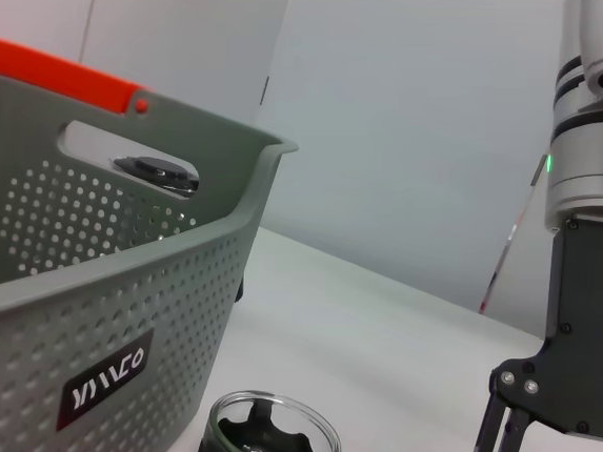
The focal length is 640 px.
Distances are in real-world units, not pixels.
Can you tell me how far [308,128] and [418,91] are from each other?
0.531 feet

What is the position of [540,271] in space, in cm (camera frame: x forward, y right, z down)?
(87.5, 32.0, 6.2)

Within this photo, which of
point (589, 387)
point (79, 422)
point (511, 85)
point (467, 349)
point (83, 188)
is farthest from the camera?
point (511, 85)

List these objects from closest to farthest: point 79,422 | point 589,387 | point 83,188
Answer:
point 79,422
point 589,387
point 83,188

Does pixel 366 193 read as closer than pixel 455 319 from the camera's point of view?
No

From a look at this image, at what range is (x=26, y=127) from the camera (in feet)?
1.490

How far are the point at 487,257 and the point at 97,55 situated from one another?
22.62 inches

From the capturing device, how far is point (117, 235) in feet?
1.485

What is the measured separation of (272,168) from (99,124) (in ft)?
0.557

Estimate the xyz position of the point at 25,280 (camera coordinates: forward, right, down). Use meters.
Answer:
(0.184, -0.079, 0.016)

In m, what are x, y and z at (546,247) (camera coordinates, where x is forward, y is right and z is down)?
(0.868, 0.326, 0.029)

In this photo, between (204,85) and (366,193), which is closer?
(204,85)

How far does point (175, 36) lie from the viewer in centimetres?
68.3

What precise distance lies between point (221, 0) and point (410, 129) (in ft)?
1.026

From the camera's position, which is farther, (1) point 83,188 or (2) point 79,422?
(1) point 83,188

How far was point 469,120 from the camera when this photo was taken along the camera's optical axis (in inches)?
34.25

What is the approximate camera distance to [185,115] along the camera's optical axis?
0.427 m

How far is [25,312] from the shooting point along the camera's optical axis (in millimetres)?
186

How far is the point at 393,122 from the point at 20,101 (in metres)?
0.555

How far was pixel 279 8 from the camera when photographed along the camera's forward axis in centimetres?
89.5

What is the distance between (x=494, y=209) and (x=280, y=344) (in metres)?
0.438

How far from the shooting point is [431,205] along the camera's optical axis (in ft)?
2.954

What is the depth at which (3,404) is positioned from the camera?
0.648 ft
